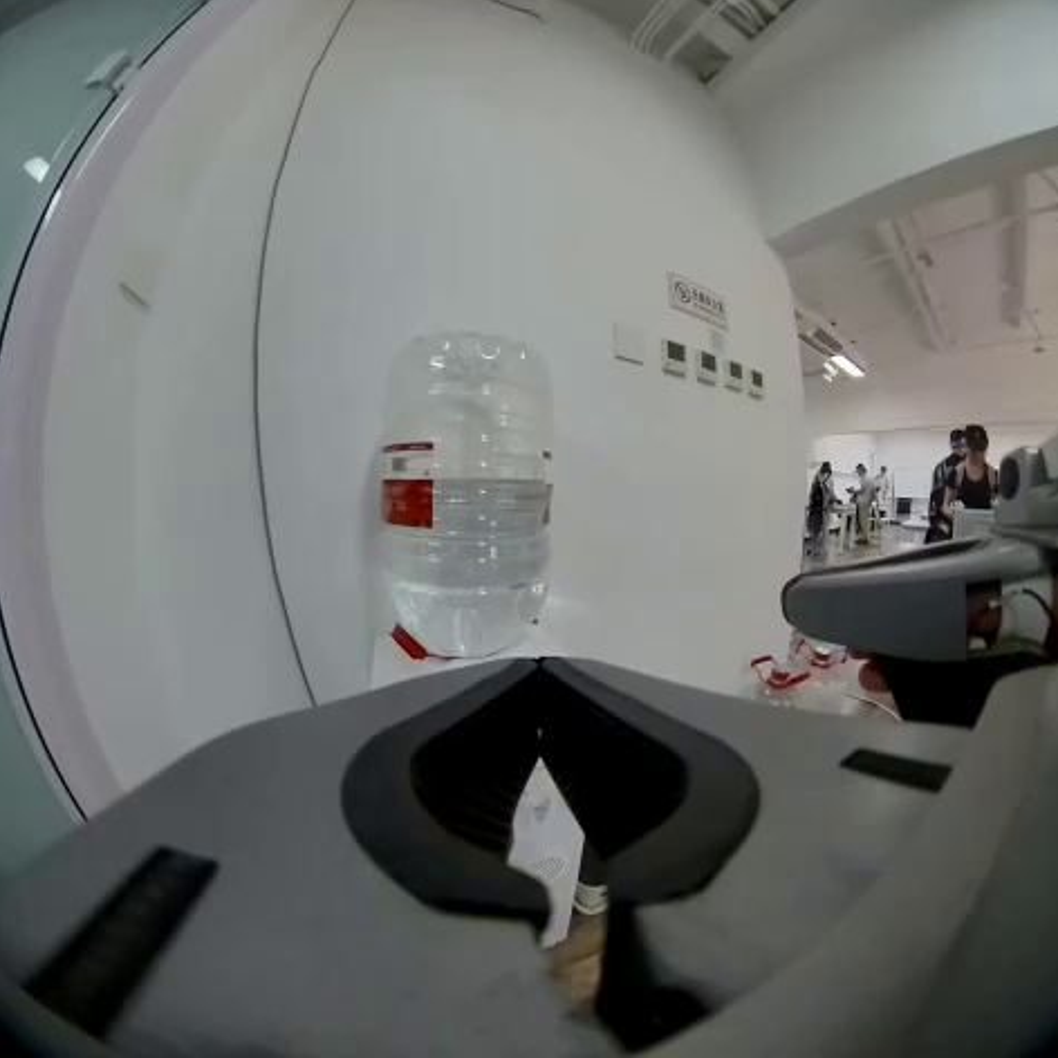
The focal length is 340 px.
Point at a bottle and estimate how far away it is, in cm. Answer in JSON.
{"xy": [465, 494], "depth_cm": 39.8}
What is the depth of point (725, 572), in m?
0.968
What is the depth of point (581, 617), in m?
0.754
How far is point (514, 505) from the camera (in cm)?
42.5
